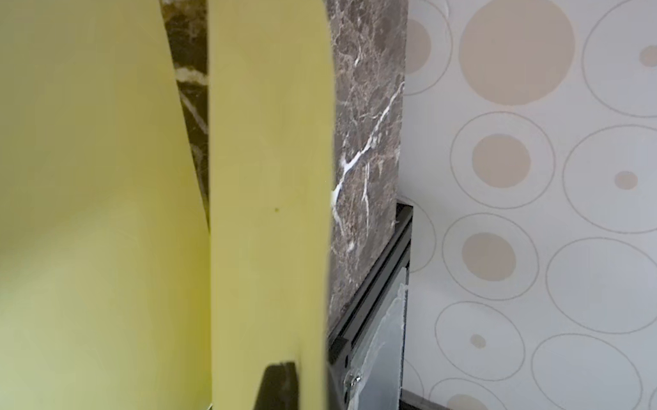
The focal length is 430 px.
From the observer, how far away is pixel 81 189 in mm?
128

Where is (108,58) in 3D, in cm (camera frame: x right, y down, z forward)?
(-7.0, -4.3, 12.5)

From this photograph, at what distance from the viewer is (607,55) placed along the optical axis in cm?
40.9

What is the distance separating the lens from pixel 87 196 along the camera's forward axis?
5.13 inches

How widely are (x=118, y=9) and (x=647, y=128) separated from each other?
0.466 metres

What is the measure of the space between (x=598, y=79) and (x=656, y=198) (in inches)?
4.71

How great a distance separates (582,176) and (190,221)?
1.389 ft

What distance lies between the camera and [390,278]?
0.500 metres

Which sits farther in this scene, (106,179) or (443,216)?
(443,216)

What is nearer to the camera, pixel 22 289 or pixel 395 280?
pixel 22 289

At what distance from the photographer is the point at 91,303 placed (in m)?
0.141

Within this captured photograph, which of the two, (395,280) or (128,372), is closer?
(128,372)

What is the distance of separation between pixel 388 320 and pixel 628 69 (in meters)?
0.332

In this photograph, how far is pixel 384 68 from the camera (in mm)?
362

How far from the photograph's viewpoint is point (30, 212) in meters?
0.115

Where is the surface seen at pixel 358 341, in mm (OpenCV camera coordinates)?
(24, 113, 414)

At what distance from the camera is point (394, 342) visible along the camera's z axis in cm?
55.7
